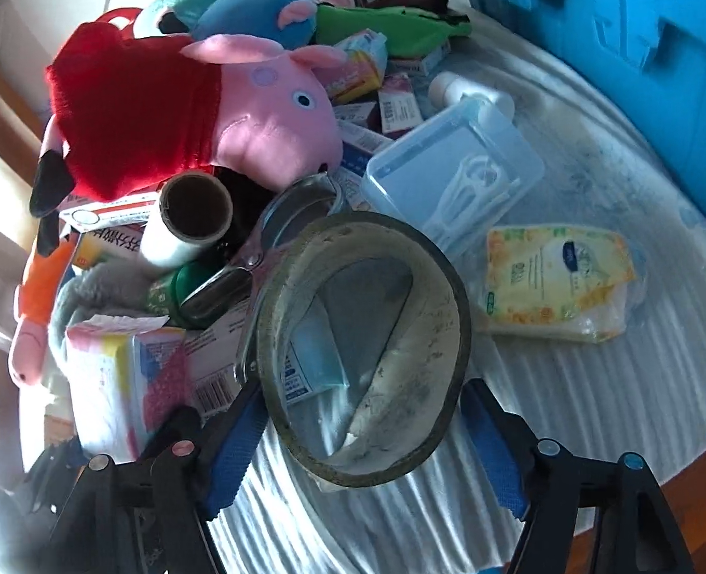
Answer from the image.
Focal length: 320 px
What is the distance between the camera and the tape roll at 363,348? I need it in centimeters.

I'd estimate 14.8 centimeters.

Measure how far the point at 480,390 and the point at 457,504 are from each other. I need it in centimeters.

Approximately 6.2 centimeters.

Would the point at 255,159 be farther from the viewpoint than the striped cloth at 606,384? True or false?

True.

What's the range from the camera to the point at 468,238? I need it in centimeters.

Its depth is about 15.8 centimeters.

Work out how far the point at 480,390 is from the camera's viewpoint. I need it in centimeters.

9.6 centimeters, roughly.

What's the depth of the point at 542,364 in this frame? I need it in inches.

About 4.9 inches.

